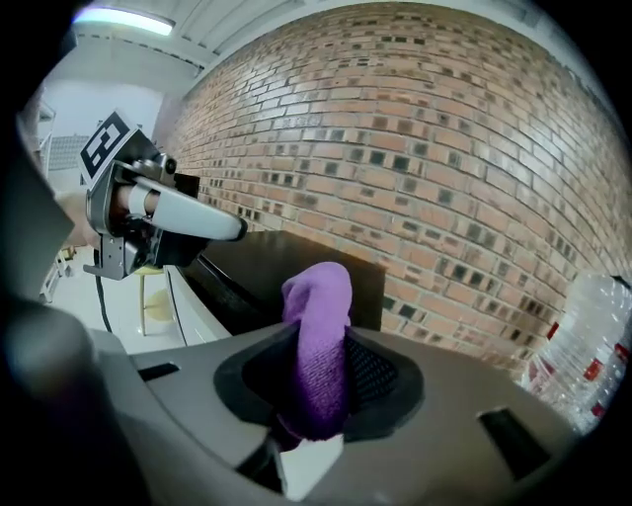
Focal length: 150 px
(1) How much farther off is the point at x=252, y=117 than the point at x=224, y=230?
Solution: 46.8cm.
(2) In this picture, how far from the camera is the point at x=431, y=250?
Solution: 36.9cm.
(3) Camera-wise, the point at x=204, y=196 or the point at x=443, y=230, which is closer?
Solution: The point at x=443, y=230.
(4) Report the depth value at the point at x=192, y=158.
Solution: 94.7cm.
